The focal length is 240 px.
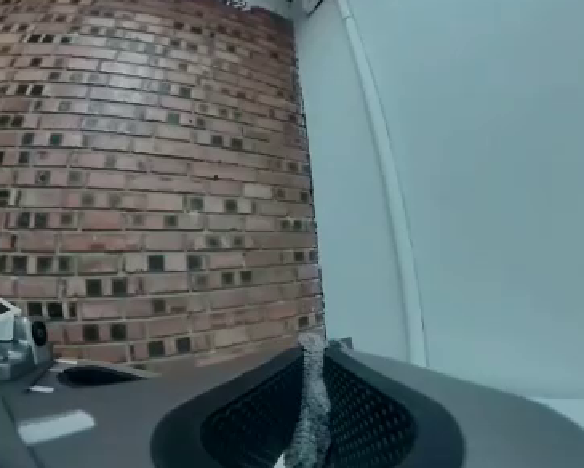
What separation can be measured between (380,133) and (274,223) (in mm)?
459

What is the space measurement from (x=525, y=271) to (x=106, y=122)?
44.52 inches

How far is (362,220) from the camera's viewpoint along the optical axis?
2.367 feet

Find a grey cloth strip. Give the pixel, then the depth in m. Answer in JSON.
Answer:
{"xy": [311, 414], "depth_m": 0.094}

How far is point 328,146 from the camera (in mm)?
869

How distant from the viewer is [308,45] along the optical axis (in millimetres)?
993

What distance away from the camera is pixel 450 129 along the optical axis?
18.39 inches

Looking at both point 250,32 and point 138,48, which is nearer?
point 138,48

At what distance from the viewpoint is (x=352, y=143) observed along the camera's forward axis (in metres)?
0.754

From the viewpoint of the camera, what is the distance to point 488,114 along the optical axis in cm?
38.4

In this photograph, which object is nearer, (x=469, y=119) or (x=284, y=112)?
(x=469, y=119)

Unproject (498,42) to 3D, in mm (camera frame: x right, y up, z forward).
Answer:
(443, 428, 331)

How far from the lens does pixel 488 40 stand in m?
0.349

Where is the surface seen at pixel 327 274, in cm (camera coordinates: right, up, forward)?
(12.8, -15.1, 87.3)

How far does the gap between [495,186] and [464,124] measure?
16.2 cm

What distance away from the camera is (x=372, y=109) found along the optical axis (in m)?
0.656

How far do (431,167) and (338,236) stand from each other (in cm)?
39.2

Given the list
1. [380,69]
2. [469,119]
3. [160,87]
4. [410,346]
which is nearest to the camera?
[469,119]
